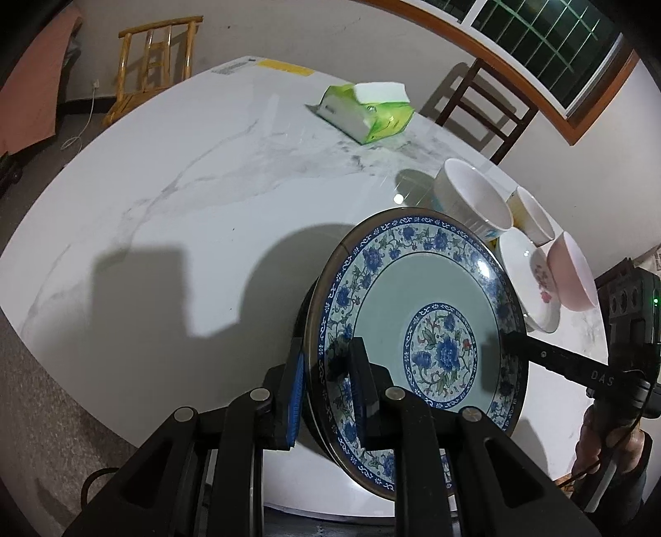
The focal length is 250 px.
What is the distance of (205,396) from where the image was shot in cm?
13.8

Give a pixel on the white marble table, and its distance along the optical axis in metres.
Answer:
[186, 186], 0.205 metres

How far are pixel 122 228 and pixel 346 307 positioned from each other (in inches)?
8.08

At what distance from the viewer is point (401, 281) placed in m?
0.157

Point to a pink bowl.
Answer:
(574, 273)

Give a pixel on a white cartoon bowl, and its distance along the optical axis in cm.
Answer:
(475, 198), 30.2 cm

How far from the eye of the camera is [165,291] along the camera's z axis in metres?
0.160

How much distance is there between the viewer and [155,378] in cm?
13.2

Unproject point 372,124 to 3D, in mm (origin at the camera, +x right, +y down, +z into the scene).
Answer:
(58, -208, 290)

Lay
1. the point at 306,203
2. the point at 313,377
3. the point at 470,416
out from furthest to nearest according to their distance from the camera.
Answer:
1. the point at 306,203
2. the point at 313,377
3. the point at 470,416

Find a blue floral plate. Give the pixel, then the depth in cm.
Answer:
[422, 331], 15.6 cm

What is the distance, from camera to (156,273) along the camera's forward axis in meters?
0.163

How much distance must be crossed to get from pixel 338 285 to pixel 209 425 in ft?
0.290

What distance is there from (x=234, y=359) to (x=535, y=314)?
400 mm

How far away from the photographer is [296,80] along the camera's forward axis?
0.391 m

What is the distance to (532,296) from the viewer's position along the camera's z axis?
0.998 feet

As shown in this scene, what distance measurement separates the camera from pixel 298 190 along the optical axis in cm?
24.2

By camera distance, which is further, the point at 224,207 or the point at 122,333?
the point at 224,207

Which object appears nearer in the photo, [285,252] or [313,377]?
[313,377]

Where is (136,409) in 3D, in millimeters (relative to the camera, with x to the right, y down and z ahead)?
(-129, 86, 116)

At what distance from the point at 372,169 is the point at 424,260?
0.182 m

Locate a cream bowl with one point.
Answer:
(533,215)

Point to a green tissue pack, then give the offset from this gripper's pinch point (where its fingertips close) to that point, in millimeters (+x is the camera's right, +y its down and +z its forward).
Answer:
[368, 112], offset (52, -259, 151)
